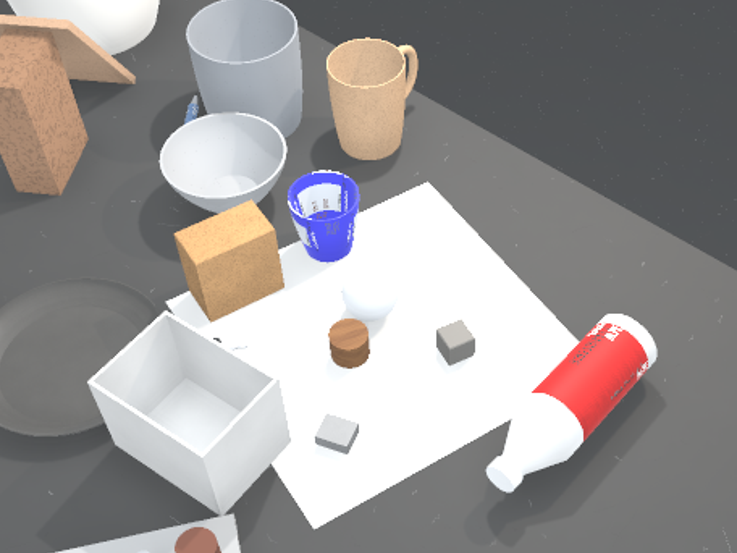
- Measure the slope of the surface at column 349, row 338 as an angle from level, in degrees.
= 0
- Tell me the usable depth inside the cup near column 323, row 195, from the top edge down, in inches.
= 3
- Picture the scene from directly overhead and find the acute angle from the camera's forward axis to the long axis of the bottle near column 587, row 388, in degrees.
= 45
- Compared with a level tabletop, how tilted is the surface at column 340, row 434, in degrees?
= 1
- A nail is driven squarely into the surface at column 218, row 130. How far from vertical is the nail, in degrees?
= 65
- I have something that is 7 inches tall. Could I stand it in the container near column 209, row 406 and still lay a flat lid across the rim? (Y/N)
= N
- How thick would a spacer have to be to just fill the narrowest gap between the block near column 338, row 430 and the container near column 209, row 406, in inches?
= 1
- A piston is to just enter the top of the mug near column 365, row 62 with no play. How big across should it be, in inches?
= 3
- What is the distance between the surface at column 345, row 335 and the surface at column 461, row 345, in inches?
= 4
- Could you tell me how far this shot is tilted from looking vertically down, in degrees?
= 42
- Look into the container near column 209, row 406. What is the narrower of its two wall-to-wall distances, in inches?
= 4
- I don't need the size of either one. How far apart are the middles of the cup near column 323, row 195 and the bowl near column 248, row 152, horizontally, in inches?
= 5
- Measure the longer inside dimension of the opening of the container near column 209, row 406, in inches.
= 5
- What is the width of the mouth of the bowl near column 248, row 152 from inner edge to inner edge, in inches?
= 5
